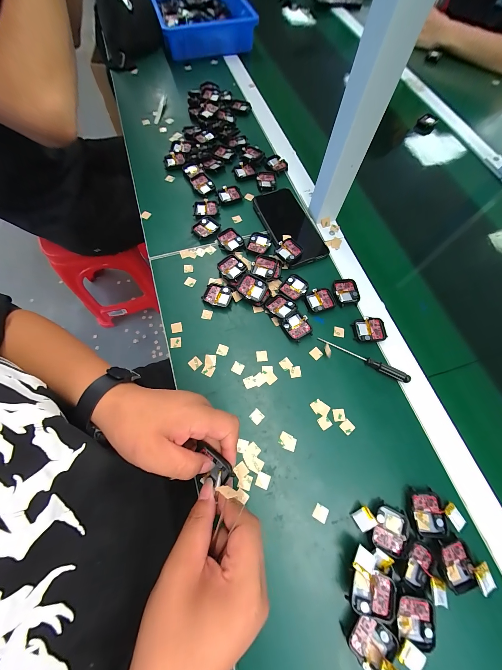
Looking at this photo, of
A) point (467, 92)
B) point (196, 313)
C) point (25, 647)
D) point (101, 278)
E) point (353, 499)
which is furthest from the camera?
point (101, 278)

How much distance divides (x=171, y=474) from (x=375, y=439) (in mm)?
249

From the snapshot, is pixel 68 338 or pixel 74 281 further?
pixel 74 281

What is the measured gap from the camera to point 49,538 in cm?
17.1

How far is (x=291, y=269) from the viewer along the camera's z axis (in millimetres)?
396

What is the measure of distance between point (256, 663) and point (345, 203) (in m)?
0.711

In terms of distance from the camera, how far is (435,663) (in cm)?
23.7

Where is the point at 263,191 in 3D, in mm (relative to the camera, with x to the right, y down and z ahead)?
(23, -275, 452)

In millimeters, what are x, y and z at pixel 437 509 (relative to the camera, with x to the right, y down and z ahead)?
(215, 201, 271)

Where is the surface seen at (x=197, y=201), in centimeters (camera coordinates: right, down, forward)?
(-10.0, -24.8, 43.9)

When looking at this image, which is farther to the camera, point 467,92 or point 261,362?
point 467,92

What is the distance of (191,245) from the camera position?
0.409 m

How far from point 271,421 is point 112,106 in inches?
58.93

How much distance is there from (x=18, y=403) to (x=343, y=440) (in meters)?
0.332

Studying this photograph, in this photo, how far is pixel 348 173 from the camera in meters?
0.352

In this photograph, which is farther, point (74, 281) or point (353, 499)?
point (74, 281)

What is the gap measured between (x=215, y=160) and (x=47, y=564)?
600mm

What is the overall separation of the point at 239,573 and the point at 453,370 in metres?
1.320

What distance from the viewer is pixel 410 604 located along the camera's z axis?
0.242 meters

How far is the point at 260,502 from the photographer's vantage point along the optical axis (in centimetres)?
27.8

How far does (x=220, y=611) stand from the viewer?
5.99 inches

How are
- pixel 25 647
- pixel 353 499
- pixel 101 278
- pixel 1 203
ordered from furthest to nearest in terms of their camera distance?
pixel 101 278, pixel 1 203, pixel 353 499, pixel 25 647

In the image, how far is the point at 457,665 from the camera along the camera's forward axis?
23.9 cm
